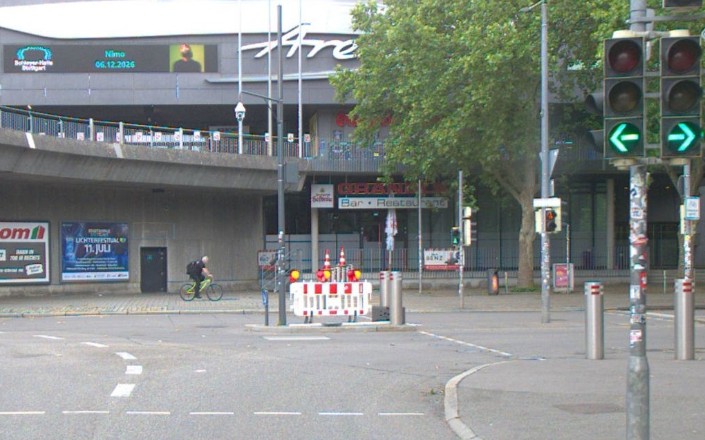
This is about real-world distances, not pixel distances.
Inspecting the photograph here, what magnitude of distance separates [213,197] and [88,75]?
484 inches

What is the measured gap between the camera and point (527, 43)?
4411 centimetres

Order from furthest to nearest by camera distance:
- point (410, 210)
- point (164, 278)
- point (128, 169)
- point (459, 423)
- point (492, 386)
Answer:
point (410, 210) > point (164, 278) > point (128, 169) > point (492, 386) > point (459, 423)

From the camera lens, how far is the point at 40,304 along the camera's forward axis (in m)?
43.9

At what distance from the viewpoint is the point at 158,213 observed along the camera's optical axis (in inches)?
2119

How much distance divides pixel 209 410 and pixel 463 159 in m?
37.9

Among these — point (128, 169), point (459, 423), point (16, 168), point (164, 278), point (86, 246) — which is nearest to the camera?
point (459, 423)

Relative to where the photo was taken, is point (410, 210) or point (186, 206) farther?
point (410, 210)

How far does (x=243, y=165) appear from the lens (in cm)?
5125

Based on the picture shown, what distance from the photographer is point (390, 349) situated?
22.9m

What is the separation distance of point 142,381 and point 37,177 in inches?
1237

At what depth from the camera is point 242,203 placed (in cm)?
5744

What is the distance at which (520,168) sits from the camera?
56200 millimetres

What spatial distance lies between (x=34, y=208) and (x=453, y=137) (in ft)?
61.9

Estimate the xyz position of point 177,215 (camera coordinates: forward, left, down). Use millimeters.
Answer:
(54647, 8585, -239)

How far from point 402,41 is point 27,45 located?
26740 millimetres

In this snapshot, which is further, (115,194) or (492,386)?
(115,194)

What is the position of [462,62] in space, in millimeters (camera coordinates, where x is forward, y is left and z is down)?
(43777, -4184, -5745)

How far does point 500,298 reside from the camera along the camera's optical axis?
46.2 metres

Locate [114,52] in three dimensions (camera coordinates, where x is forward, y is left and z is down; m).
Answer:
(63.01, 13.51, -9.15)

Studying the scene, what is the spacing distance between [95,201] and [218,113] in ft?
69.5

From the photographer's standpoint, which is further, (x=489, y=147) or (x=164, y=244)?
(x=164, y=244)

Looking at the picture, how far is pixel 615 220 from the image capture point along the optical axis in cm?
6964
